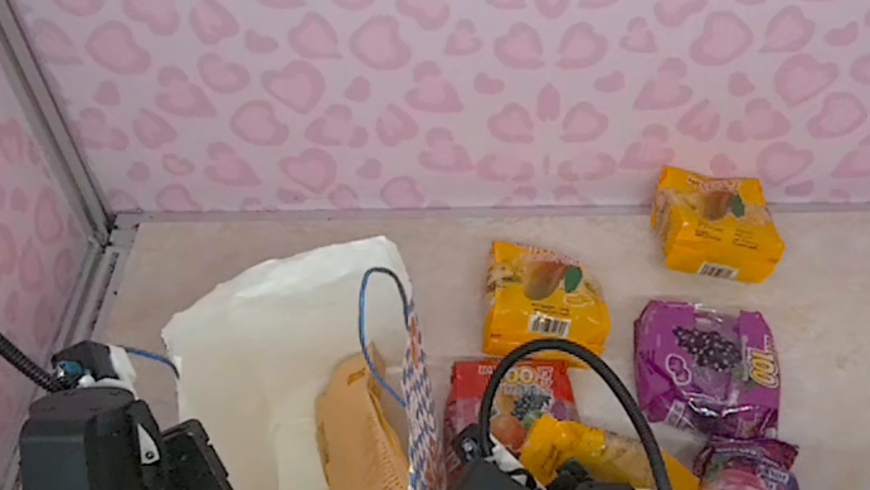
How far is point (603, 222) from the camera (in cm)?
122.8
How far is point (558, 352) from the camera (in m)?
0.753
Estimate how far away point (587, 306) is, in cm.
104.9
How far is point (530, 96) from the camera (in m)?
1.126
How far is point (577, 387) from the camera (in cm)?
106.1
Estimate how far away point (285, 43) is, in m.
1.066
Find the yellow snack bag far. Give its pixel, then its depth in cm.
(705, 223), 110.7 cm
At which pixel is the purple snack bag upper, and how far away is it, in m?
(708, 370), 0.999 m
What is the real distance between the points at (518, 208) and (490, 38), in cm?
25.5
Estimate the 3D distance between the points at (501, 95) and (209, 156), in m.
0.380
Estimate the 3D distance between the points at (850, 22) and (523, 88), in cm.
37.7
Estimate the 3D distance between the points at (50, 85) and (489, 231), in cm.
54.4
